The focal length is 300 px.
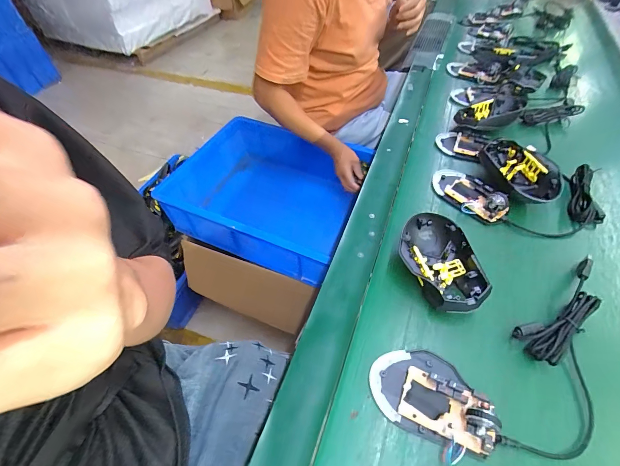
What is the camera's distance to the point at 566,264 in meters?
0.36

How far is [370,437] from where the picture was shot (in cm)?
26.5

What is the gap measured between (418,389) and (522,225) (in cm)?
26.1

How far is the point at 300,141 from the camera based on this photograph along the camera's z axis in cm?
85.1

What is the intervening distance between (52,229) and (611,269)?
1.676 feet

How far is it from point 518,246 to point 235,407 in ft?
1.33

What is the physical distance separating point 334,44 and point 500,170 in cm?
47.3

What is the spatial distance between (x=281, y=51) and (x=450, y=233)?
0.55m

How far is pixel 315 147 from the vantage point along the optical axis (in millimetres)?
828

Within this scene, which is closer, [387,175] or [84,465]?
[84,465]

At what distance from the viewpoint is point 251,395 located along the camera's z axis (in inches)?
15.09

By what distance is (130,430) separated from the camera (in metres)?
0.28

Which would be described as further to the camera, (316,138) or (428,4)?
(428,4)

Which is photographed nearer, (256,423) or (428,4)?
(256,423)

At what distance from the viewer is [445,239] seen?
36.9cm

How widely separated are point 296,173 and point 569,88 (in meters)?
0.65

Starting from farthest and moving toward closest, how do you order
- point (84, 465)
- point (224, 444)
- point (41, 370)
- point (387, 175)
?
point (387, 175)
point (224, 444)
point (84, 465)
point (41, 370)

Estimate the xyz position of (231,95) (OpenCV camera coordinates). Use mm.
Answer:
(-528, -921, 2049)

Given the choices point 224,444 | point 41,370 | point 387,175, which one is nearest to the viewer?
point 41,370

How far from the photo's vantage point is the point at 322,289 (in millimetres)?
359

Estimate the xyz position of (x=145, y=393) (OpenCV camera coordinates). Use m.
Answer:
(-0.172, 0.167, 0.314)

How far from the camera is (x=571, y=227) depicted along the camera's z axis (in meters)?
0.39

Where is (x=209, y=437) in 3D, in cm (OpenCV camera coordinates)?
(-11.6, 23.5, 34.5)
